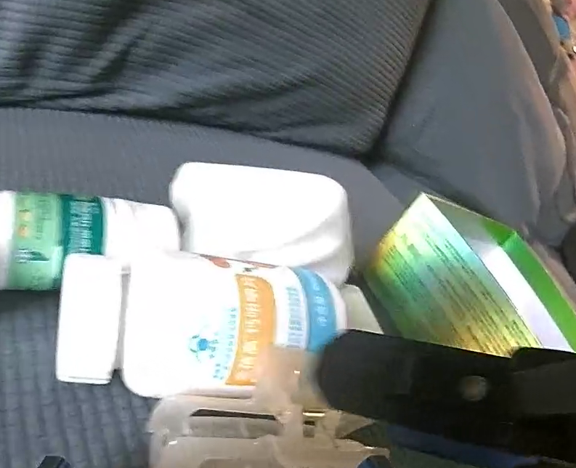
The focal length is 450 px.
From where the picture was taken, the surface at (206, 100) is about 31.6 cm away.
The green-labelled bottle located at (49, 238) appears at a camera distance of 14.7 cm.
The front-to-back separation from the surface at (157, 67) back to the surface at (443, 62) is 22.1 cm.
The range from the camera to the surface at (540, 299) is 35.3 cm.
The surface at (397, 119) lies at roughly 51.4 cm from the camera.
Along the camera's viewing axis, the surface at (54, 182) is 24.9 cm out.
